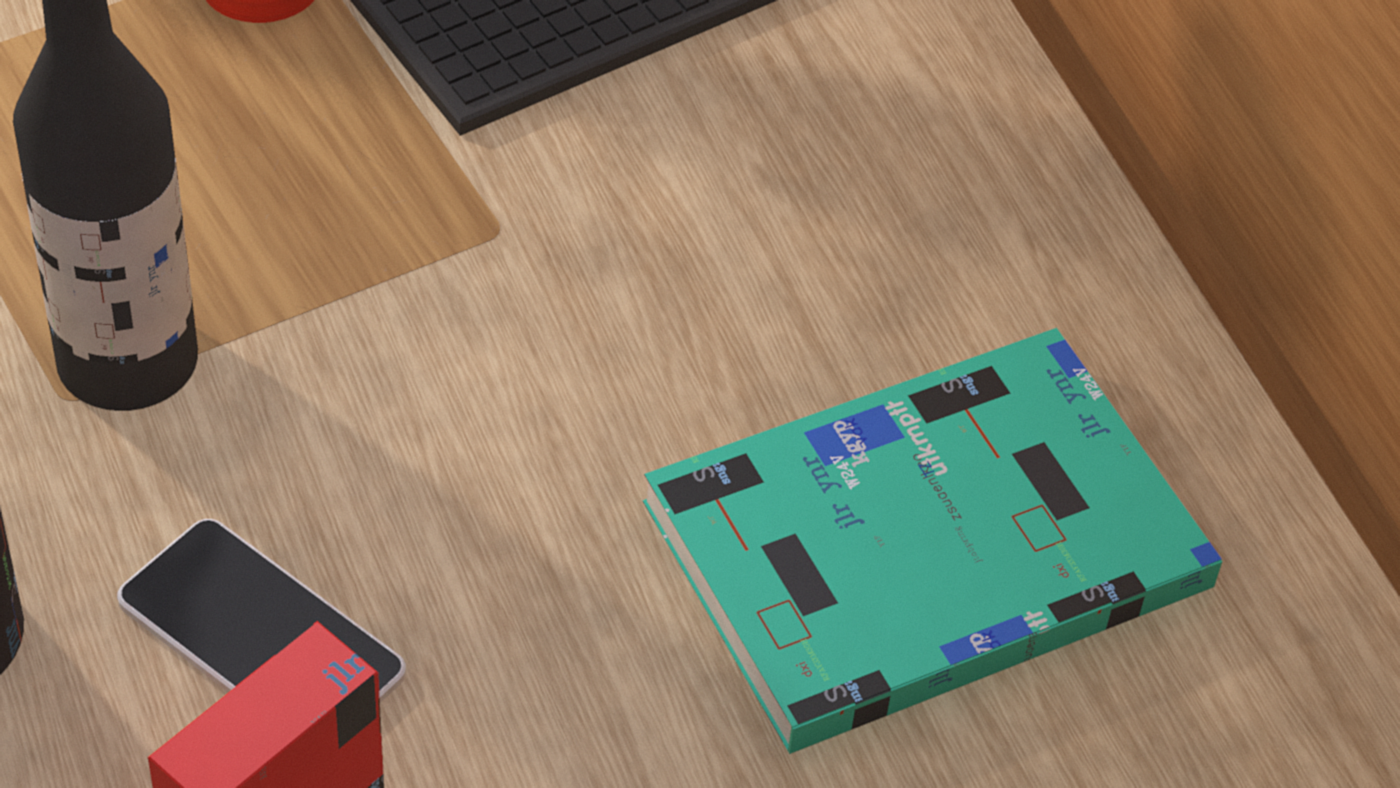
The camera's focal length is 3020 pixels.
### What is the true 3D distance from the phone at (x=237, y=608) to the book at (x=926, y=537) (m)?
0.35 m

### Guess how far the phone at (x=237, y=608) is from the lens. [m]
1.52 m

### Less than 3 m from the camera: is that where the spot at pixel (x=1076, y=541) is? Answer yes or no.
yes

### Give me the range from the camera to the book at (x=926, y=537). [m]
1.55 m

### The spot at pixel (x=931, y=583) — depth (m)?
1.53 m

